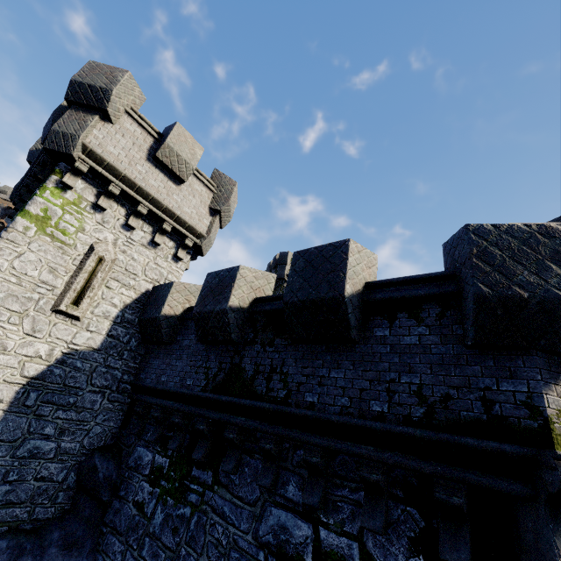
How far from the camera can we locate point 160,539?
6047mm

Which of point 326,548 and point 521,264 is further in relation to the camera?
point 326,548

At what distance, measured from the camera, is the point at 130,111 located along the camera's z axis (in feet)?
31.3

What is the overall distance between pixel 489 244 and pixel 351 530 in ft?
15.4

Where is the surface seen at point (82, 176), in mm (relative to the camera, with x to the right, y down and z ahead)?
(-6100, -3206, 8656)

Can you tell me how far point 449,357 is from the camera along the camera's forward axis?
4.07 m

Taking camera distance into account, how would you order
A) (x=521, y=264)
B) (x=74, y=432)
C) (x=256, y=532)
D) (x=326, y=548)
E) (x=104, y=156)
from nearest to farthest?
(x=521, y=264), (x=326, y=548), (x=256, y=532), (x=74, y=432), (x=104, y=156)

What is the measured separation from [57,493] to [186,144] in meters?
11.4

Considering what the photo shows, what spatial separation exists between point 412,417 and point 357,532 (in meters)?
1.91

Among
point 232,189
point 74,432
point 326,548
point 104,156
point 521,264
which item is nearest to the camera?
point 521,264

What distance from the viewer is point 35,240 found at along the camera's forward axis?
7535 millimetres

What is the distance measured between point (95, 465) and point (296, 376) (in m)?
6.51

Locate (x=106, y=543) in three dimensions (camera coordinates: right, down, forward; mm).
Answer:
(-4294, 6478, 6922)

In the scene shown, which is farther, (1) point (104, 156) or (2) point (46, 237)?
(1) point (104, 156)

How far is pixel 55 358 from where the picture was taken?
7527mm

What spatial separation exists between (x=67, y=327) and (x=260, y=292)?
216 inches

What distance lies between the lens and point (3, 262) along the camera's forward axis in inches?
275

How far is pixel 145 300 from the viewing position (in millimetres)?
9672

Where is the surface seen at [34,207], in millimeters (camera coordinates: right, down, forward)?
(-6680, -1989, 7621)

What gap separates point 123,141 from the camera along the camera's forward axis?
9.30 metres

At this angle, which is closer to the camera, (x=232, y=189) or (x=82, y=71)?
(x=82, y=71)

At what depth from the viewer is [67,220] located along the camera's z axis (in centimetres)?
817

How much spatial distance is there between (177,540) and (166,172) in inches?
421
